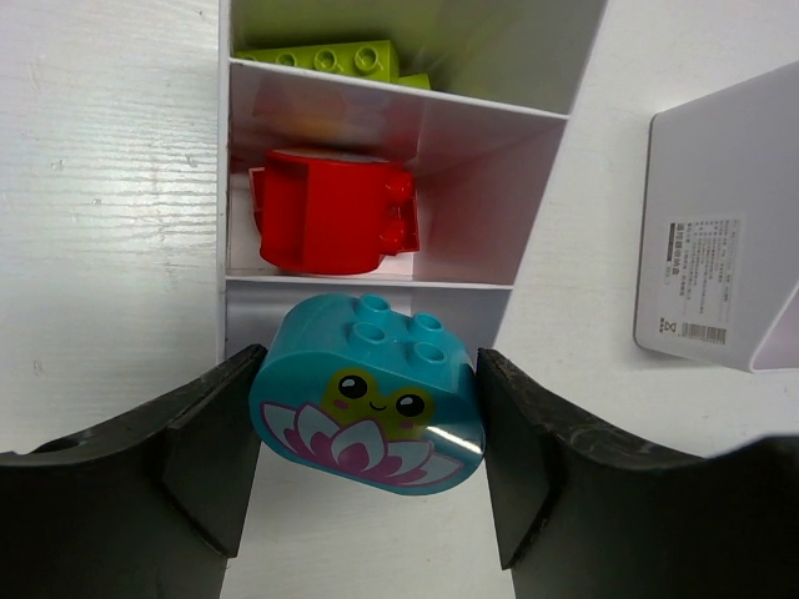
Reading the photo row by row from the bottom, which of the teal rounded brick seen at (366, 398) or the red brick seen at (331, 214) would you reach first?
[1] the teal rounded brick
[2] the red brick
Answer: 1
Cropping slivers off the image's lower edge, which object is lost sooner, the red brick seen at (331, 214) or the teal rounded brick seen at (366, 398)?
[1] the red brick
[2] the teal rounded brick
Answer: 2
